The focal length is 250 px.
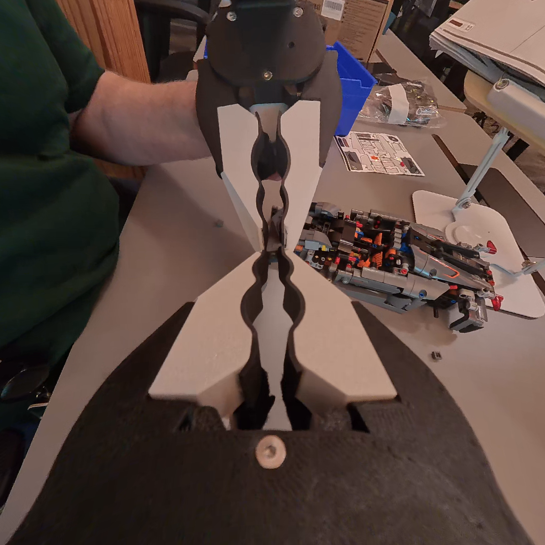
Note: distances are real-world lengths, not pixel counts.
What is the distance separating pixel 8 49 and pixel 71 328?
210mm

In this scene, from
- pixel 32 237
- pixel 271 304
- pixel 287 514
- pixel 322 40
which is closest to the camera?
pixel 287 514

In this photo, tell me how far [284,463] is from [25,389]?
24.9cm

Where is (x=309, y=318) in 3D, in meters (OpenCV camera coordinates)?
(0.013, 0.016, 0.087)

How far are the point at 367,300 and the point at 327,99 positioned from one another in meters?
0.22

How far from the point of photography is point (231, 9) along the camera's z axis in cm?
15.9

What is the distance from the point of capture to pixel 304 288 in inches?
4.01

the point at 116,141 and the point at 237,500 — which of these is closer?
the point at 237,500

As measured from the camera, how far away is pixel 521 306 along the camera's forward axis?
13.12 inches

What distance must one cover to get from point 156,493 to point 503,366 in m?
0.38

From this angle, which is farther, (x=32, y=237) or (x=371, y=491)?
(x=32, y=237)

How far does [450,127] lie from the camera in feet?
2.12

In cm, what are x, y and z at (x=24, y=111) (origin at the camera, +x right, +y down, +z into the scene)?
(-18.3, -11.8, 19.0)

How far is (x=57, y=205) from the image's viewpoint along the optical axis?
0.701ft

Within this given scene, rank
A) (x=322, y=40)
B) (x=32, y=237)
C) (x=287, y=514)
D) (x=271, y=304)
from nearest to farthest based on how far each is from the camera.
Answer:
(x=287, y=514) → (x=322, y=40) → (x=32, y=237) → (x=271, y=304)

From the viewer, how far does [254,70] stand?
157mm

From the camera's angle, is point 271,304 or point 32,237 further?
point 271,304

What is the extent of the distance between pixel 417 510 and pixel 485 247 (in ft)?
1.18

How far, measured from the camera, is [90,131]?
287 mm

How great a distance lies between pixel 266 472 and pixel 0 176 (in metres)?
0.24

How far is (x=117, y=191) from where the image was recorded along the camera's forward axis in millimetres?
390

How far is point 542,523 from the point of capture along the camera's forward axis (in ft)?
0.67

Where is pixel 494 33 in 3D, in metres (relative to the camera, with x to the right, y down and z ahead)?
(0.261, -0.279, 0.300)
